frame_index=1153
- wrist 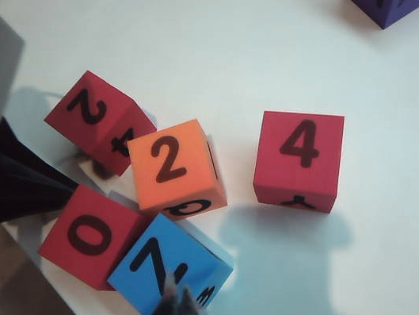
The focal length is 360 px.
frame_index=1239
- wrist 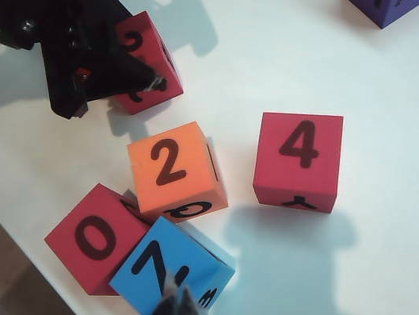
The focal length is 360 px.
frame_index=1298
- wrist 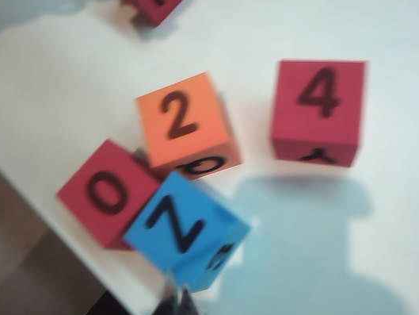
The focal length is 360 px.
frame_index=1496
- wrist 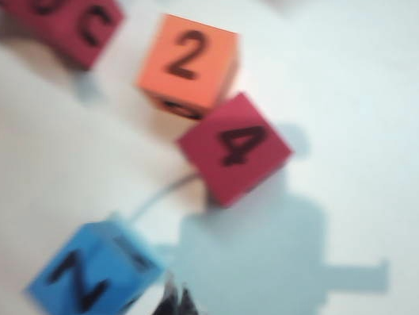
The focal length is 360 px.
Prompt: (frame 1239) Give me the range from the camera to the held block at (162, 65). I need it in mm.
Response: The held block at (162, 65) sits 277 millimeters from the camera.

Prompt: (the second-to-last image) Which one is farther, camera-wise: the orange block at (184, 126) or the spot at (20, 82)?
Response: Of the two, the orange block at (184, 126) and the spot at (20, 82), the farther is the spot at (20, 82).

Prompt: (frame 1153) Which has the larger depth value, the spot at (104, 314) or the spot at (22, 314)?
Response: Seen from the camera, of the spot at (104, 314) and the spot at (22, 314) the further one is the spot at (22, 314).

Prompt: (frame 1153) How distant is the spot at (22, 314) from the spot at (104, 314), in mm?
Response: Going straight from the spot at (104, 314) to the spot at (22, 314) covers 962 millimeters.

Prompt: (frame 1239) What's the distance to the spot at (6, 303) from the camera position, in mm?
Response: The depth at the spot at (6, 303) is 1068 millimeters.

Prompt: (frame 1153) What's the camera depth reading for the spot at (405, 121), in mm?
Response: Relative to the camera, the spot at (405, 121) sits at a depth of 262 millimeters.

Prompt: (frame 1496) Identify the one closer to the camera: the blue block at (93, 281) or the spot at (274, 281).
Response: Between the blue block at (93, 281) and the spot at (274, 281), the lens is nearest to the blue block at (93, 281).

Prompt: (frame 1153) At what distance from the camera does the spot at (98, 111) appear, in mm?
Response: From the lens, the spot at (98, 111) is about 262 millimeters away.

